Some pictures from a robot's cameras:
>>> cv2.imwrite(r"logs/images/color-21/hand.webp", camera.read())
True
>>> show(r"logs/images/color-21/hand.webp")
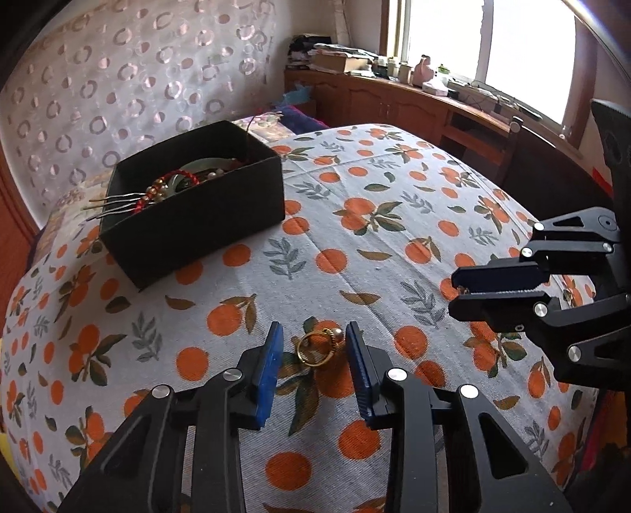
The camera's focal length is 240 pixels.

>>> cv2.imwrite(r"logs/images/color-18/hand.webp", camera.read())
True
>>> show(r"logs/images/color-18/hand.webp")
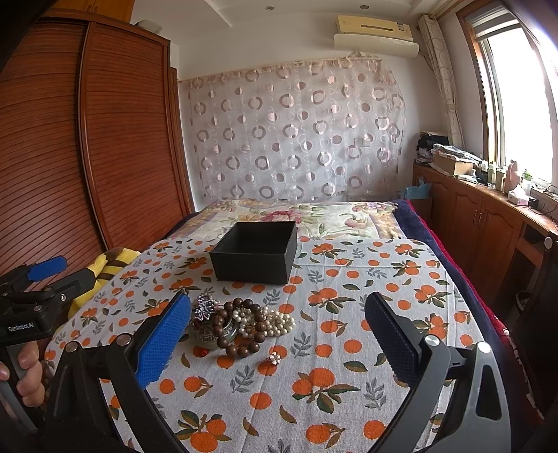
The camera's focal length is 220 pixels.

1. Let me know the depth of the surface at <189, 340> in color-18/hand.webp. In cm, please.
24.4 centimetres
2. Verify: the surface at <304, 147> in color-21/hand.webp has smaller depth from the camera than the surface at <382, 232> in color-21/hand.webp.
No
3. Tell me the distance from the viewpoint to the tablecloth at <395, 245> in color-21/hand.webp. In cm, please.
17.5 centimetres
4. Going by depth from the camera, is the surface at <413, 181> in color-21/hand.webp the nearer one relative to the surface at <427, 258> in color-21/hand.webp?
No
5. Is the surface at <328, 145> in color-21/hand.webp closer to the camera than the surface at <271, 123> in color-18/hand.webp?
Yes
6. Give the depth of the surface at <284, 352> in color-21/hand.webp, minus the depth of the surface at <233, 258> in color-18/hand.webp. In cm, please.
-20.8 centimetres
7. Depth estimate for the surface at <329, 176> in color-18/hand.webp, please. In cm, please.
210.4 centimetres
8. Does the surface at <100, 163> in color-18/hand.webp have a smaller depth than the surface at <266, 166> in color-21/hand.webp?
No
